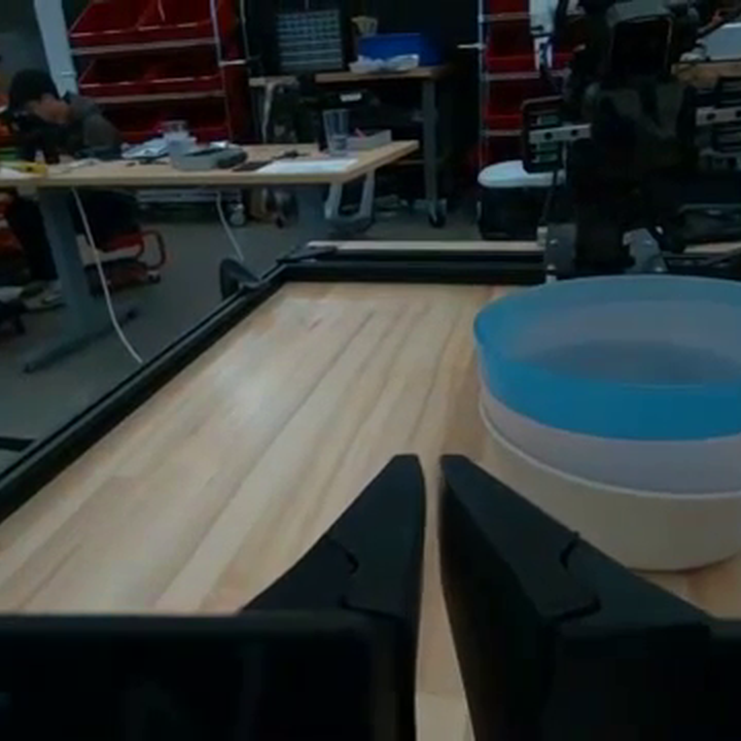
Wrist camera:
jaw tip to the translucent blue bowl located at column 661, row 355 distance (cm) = 32.8
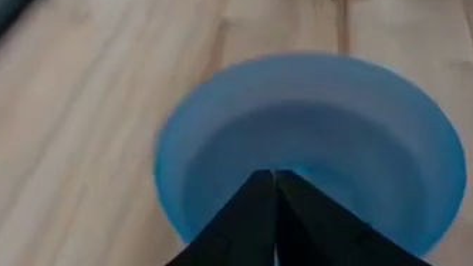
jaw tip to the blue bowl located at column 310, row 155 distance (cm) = 22.9
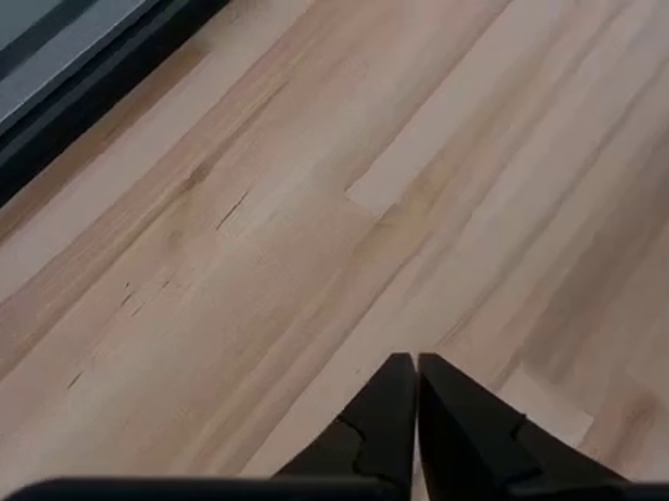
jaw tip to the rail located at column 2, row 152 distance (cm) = 24.6
